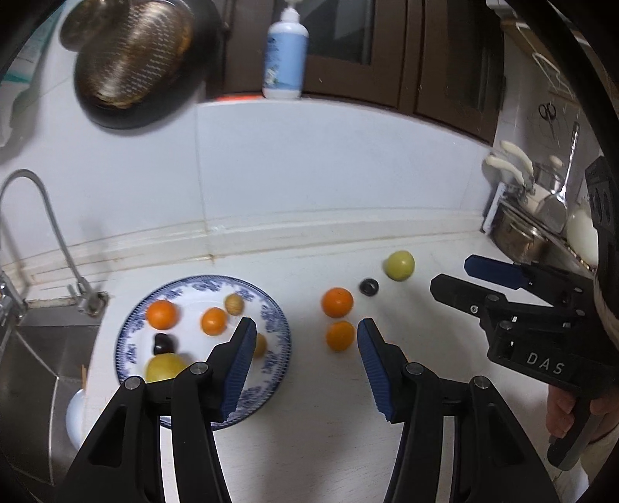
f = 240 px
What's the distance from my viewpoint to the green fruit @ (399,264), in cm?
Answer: ~34.6 centimeters.
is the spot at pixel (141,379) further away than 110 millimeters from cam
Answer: Nope.
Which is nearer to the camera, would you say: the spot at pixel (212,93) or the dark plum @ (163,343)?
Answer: The dark plum @ (163,343).
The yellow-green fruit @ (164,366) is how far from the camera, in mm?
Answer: ~172 millimeters.
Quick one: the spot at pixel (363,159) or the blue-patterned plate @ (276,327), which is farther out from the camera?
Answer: The spot at pixel (363,159).
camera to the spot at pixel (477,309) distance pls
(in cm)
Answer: ~9.7 centimeters.
